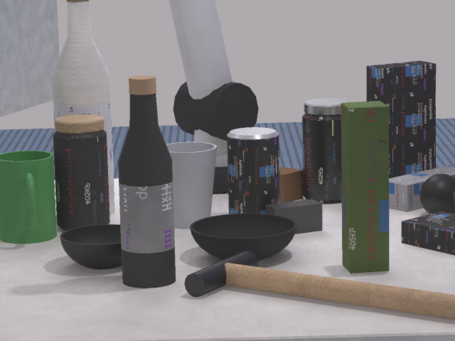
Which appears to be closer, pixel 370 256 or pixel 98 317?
pixel 98 317

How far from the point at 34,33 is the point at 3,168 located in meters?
5.22

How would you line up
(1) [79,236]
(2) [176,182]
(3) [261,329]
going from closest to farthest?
(3) [261,329], (1) [79,236], (2) [176,182]

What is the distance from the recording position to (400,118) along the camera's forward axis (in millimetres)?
2197

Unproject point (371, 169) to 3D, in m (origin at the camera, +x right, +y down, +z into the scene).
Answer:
(0.161, -0.001, 1.771)

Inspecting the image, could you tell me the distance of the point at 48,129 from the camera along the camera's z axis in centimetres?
652.5

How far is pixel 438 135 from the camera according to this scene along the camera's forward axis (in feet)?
20.33

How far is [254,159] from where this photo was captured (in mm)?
1983

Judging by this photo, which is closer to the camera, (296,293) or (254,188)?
(296,293)

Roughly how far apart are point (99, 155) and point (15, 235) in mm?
147

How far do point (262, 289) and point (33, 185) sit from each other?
0.36 m

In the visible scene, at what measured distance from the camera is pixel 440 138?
20.082ft

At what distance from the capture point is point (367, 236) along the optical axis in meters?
1.79

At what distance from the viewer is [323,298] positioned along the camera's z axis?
1.68 meters

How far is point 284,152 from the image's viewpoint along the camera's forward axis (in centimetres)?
592.3

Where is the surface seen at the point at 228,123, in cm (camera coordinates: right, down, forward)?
(0.1, -6.6, 220.5)

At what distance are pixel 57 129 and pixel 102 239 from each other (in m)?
0.18
